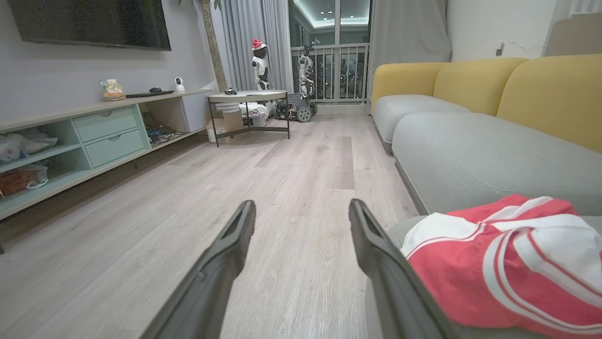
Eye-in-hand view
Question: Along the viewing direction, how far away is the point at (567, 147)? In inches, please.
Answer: It's about 30.8 inches away.

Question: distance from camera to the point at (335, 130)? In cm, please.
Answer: Somewhere near 274.9 centimeters.

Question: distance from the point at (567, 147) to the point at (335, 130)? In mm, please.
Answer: About 2070 millimeters, straight-line.

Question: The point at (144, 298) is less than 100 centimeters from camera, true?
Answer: yep

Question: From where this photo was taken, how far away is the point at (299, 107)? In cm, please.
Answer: About 324.5 centimeters.

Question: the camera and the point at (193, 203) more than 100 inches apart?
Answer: nope

